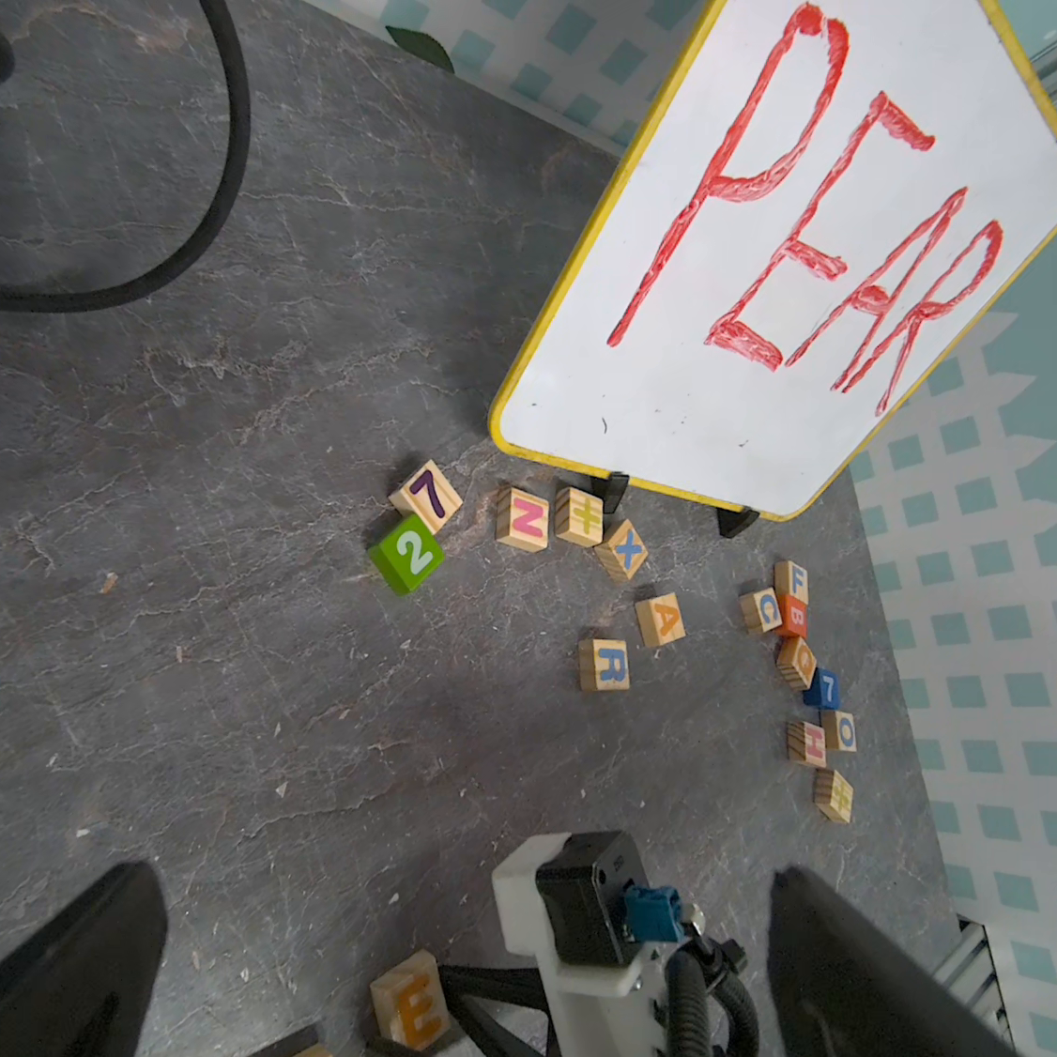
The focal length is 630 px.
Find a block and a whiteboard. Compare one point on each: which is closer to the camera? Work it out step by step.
Block: at (405, 995), depth ≈ 28.2 cm
Whiteboard: at (849, 177), depth ≈ 33.3 cm
Compare the depths: 28.2 < 33.3
Closer: block
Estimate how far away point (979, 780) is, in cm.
63.9
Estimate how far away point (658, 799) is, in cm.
41.6
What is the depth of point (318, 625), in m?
0.309
